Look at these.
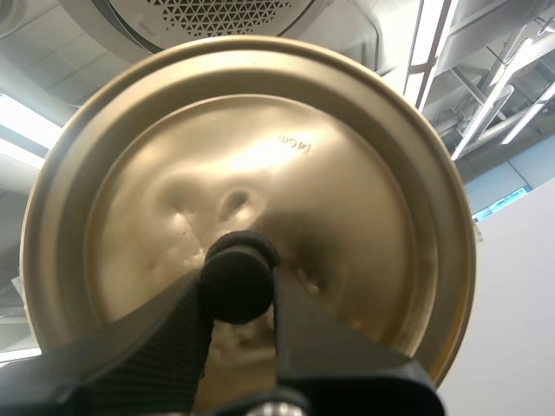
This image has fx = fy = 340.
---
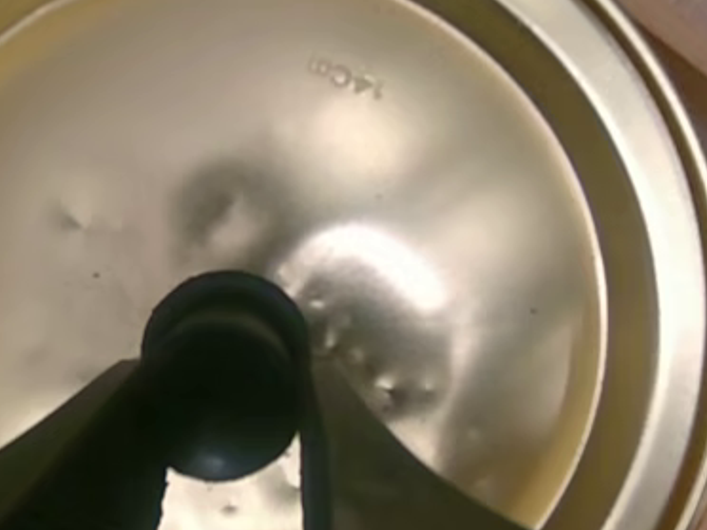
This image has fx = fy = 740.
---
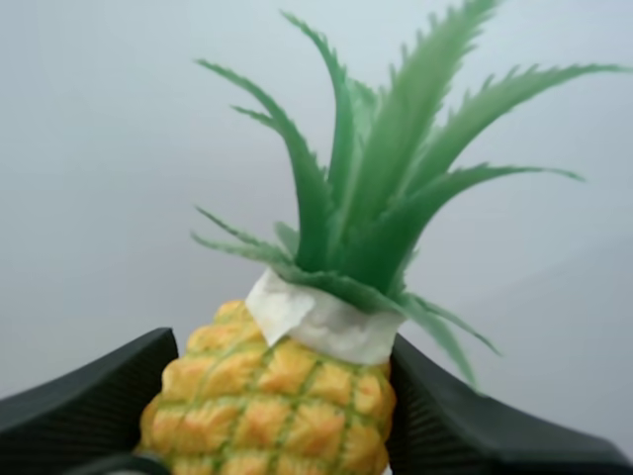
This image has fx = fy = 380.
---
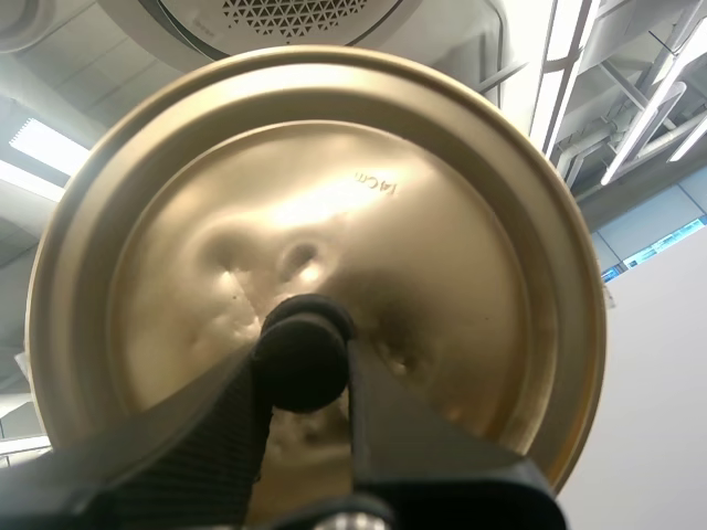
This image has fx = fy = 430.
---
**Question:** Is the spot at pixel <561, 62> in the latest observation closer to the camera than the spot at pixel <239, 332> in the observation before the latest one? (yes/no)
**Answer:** No.

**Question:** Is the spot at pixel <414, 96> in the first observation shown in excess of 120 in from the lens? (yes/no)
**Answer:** No.

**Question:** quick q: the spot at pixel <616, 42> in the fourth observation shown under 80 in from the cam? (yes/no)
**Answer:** Yes.

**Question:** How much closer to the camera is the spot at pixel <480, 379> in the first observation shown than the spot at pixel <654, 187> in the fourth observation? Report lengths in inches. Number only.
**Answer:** 81.9

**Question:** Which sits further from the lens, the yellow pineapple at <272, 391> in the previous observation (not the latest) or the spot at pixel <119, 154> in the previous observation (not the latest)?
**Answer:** spot at pixel <119, 154> in the previous observation (not the latest)

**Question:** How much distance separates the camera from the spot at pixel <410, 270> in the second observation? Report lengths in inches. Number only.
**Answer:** 5.7

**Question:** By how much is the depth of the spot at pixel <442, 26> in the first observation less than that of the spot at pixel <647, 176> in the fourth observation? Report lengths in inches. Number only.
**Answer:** 61.6

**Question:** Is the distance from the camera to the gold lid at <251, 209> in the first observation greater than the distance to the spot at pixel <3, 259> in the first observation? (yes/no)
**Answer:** No.

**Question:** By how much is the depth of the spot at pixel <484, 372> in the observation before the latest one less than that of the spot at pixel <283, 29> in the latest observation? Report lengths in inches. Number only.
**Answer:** 11.2

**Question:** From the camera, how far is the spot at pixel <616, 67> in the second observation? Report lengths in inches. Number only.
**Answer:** 5.0

